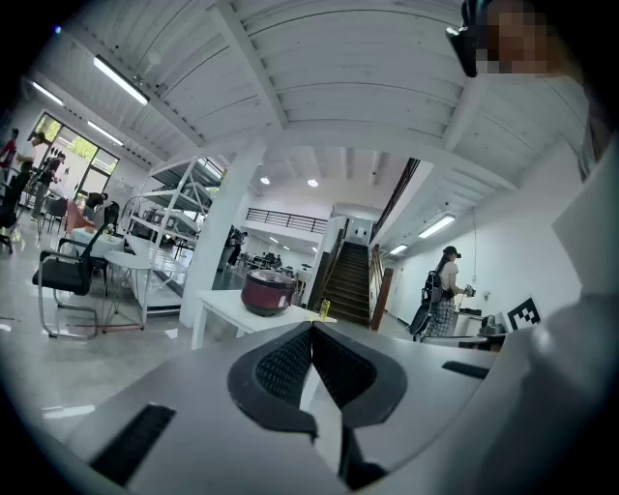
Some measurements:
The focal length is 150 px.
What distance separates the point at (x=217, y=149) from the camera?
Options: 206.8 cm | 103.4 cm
206.8 cm
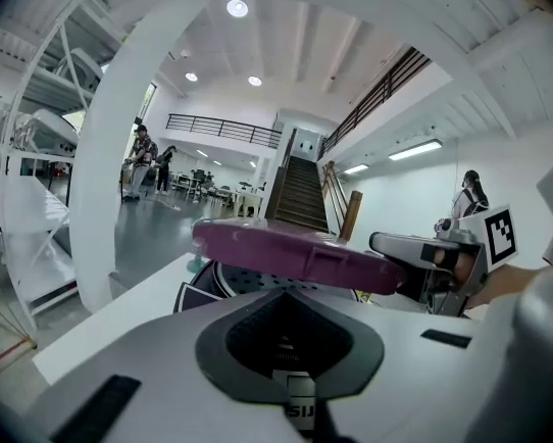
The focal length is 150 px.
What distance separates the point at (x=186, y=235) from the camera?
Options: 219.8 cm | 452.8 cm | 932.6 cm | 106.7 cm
219.8 cm
